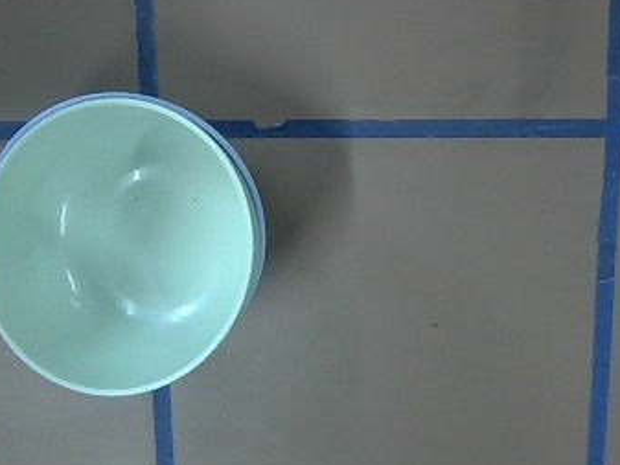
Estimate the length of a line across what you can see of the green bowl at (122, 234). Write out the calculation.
Physical size ≈ 14.1 cm
Opposite edges: (120, 94), (120, 394)
Apparent size = 394 - 94 = 300 px
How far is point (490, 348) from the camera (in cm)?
47.1
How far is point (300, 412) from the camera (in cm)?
47.9
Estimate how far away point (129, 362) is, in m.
0.421
